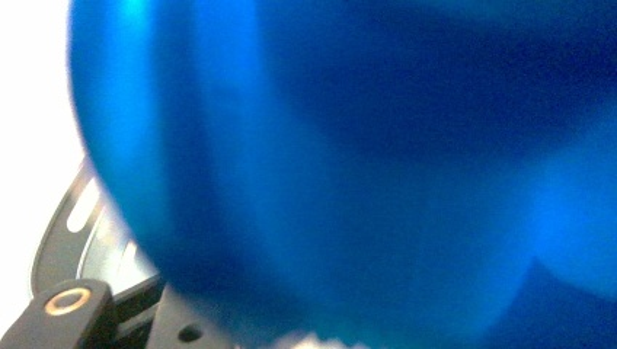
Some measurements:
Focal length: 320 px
Compute the depth difference, the point at column 54, row 153 minus the point at column 98, row 261. (in centimetres) Format: JSON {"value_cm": 4.1}
Looking at this photo, what's the depth of the point at column 15, row 109? (in centimetres) Format: JSON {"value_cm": 26.4}
Looking at this photo, what's the depth of the point at column 15, row 195? (in centimetres) Format: JSON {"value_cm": 23.1}
How far does the camera sit from the point at column 112, row 253? (in centimetres) Format: JSON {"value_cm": 20.6}
